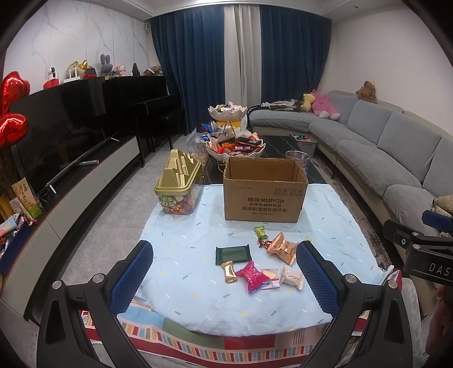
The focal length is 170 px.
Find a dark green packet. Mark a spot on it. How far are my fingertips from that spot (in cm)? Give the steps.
Where the fingertips would meet: pixel (224, 237), depth ≈ 13.1 cm
Dark green packet: pixel (238, 254), depth ≈ 42.3 cm
Ahead = object depth - fingertip depth = 42.3 - 13.1 = 29.2 cm
Right of the fingertips ≈ 3.5 cm
Down from the fingertips ≈ 12.4 cm
Distance = √(ahead² + right² + down²) = √(29.2² + 3.5² + 12.4²) = 31.9 cm
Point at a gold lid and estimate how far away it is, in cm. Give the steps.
Location: (181, 169)
Opposite edges: (164, 170), (193, 183)
Size in pixels = √((193 - 164)² + (183 - 170)²) = 32 px
Physical size ≈ 10.1 cm
Distance from the camera = focal length × physical size / size in pixels = 170 × 10.1 / 32 = 53.7 cm
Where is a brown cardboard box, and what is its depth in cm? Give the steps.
Location: (262, 189)
Opposite edges: (223, 188), (305, 191)
Size in pixels = √((305 - 223)² + (191 - 188)²) = 82 px
Physical size ≈ 22.6 cm
Distance from the camera = focal length × physical size / size in pixels = 170 × 22.6 / 82 = 46.9 cm
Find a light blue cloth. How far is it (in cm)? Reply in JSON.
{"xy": [184, 286], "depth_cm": 35.8}
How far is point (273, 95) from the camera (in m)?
2.44
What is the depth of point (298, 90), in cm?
232.7
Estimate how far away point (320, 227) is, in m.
0.48
